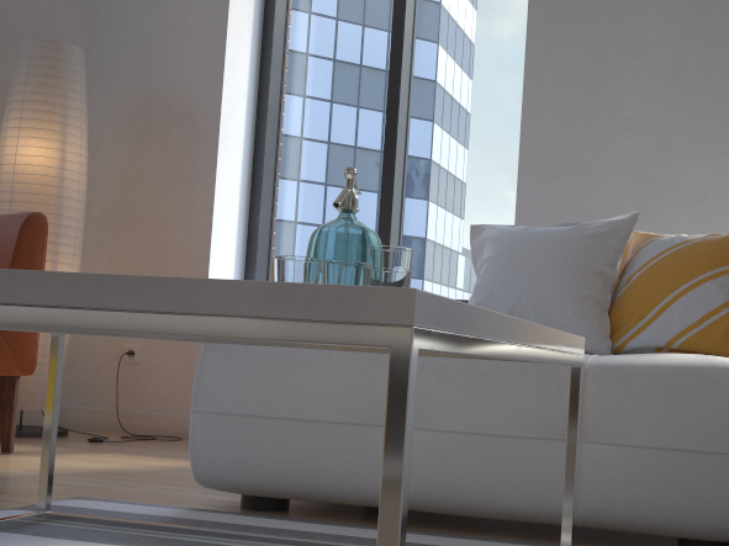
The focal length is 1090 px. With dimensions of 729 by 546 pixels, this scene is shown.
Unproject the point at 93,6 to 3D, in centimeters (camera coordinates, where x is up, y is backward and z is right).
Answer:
(117, -499, -119)

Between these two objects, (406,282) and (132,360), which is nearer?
(406,282)

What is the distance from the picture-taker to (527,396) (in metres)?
2.35

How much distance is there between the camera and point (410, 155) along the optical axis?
494 centimetres

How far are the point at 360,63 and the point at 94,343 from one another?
172 cm

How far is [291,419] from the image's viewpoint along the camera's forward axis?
252 cm

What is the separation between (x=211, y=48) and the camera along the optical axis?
4788 millimetres

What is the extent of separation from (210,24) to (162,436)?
177 centimetres

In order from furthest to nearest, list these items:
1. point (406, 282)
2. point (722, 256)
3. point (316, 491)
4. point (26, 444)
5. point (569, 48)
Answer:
point (569, 48) → point (26, 444) → point (722, 256) → point (316, 491) → point (406, 282)

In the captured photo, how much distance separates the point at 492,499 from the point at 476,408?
20 centimetres

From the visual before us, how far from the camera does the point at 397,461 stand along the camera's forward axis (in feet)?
3.03

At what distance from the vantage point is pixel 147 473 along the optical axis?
10.8ft

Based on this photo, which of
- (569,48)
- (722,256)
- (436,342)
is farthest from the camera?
(569,48)

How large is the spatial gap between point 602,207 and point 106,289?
335cm

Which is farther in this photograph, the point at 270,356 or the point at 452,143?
the point at 452,143

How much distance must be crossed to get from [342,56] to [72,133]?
132cm

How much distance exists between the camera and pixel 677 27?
13.6 ft

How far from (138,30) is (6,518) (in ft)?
10.3

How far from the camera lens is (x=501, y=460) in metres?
2.36

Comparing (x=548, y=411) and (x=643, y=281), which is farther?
(x=643, y=281)

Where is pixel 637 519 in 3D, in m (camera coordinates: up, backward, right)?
(-0.52, -2.27, 0.58)

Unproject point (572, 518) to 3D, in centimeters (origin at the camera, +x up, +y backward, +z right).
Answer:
(-44, -192, 37)

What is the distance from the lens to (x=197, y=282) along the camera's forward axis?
3.29 ft
